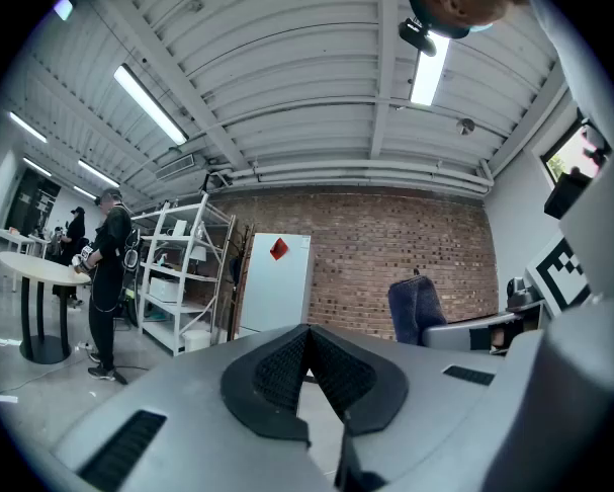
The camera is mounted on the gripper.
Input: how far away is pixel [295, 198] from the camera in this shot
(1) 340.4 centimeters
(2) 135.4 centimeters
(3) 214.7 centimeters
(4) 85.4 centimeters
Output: 3
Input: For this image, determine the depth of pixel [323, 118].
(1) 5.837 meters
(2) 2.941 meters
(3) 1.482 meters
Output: 3
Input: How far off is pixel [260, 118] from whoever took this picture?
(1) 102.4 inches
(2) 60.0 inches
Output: 2
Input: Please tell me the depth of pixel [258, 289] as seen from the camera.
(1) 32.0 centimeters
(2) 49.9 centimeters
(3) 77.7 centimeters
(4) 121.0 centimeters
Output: 4
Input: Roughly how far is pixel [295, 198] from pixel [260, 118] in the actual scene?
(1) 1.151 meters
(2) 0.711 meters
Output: 1
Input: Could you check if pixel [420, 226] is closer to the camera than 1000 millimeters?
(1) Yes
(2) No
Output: 2
